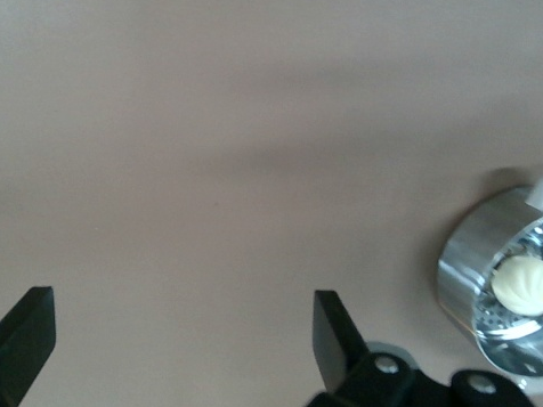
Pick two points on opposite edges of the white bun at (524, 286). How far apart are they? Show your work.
Real span ≈ 7.8 cm
Edge pixels: (524, 255), (524, 315)
Apparent span = 315 − 255 = 60 px
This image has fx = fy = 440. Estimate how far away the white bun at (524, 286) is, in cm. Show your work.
Depth = focal length × real span / apparent span = 440 × 7.8 / 60 = 57.2 cm
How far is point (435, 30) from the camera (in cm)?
51.5
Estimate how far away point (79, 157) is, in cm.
50.2
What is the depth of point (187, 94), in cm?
49.9
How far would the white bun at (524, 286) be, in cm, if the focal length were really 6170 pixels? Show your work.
Depth = focal length × real span / apparent span = 6170 × 7.8 / 60 = 802.1 cm
